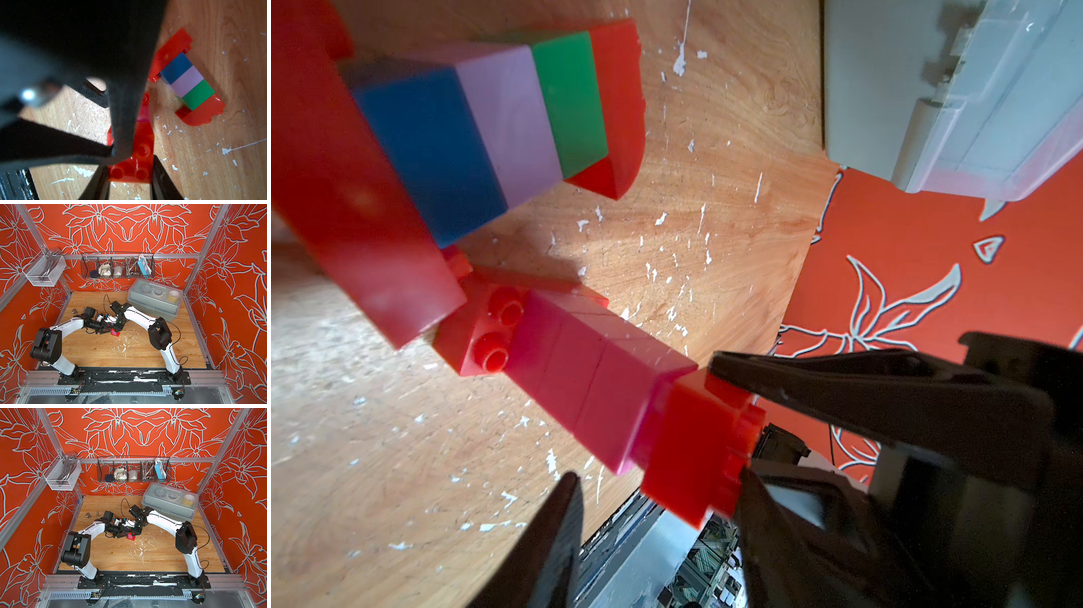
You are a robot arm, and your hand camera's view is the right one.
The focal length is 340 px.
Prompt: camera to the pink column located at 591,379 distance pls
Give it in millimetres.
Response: 101 millimetres.

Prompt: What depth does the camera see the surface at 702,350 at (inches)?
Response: 13.6 inches.

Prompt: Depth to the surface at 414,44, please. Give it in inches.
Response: 3.0 inches.

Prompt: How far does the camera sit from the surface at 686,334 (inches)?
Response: 11.4 inches.

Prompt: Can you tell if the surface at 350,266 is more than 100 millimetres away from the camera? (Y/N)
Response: N.

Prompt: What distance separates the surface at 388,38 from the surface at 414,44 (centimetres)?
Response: 0.5 centimetres.

